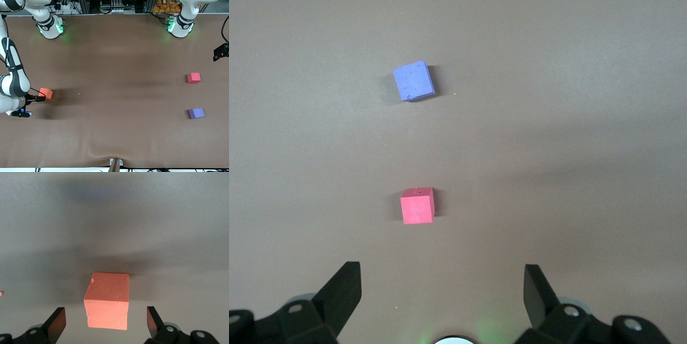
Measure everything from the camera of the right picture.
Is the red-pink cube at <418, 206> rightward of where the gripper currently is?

no

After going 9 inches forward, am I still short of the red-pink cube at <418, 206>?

yes

